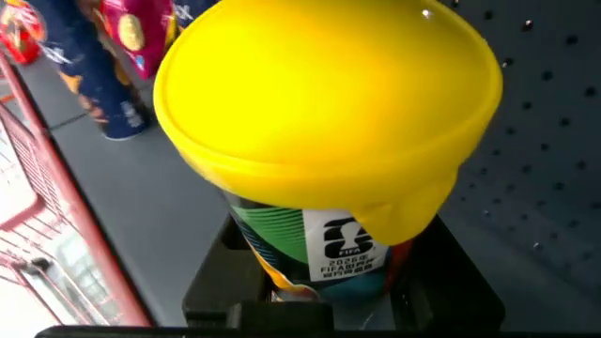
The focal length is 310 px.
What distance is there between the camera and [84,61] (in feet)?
1.056

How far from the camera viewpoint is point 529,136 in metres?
0.238

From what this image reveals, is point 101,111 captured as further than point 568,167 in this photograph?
Yes

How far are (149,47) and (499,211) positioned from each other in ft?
1.737

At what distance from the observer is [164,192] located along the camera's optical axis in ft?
1.157

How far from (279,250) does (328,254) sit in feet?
0.034

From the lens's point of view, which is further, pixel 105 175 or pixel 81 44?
pixel 105 175

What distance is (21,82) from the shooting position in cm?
50.8

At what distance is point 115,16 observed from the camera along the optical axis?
477 mm

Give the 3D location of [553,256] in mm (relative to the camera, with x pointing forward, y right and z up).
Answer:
(273, 222, -77)

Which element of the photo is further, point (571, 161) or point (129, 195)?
point (129, 195)

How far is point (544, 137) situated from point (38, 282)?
1.648 meters

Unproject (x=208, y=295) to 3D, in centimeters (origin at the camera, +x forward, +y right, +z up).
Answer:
(7.6, -2.3, -3.1)

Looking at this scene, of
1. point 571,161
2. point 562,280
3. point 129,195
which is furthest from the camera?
point 129,195

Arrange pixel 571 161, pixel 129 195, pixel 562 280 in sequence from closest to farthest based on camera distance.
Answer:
1. pixel 571 161
2. pixel 562 280
3. pixel 129 195

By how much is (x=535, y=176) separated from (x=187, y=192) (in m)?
0.334

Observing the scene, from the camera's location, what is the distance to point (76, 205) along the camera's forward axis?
0.349 m

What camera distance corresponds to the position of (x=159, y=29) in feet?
1.641

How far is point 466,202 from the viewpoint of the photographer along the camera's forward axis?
31.8cm

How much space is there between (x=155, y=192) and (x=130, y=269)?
0.298 ft

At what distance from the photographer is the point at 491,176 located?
28.2 centimetres

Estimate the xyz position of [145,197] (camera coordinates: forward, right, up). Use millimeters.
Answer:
(348, -174, -32)

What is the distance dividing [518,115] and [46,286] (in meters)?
1.604
